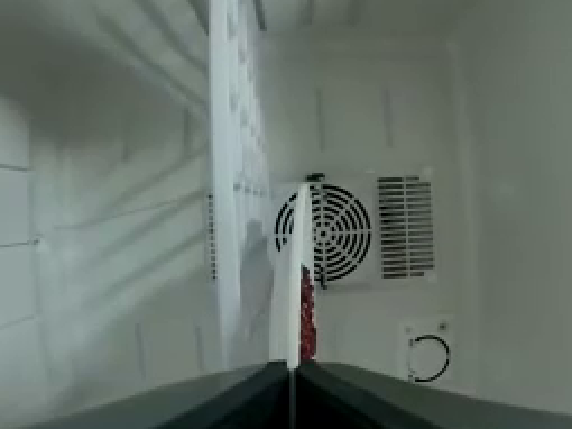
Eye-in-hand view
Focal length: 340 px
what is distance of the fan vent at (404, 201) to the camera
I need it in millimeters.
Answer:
It's 274 millimeters away.
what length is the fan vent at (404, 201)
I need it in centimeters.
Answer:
It comes to about 8.4 centimeters.
